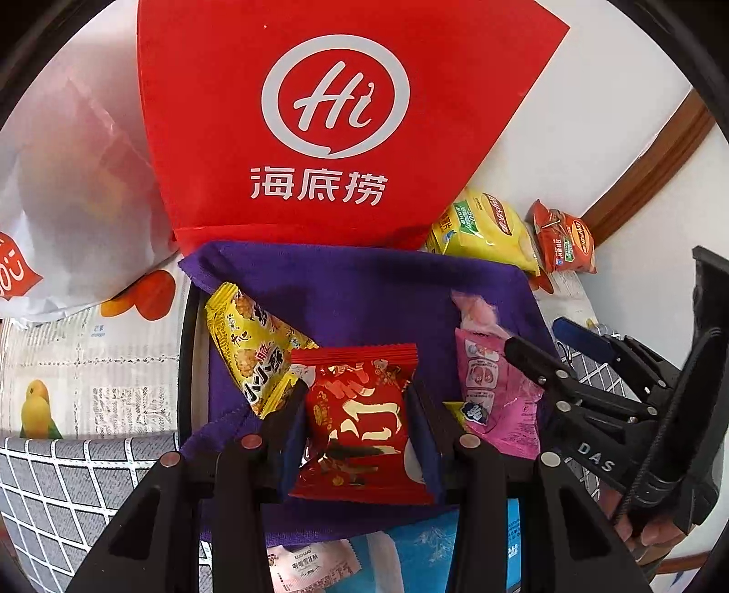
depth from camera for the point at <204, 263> ~18.0 cm
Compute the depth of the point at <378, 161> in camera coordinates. ~16.6 cm
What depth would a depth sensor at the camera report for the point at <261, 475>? ~6.4 cm
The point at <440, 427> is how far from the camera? ~8.1 cm
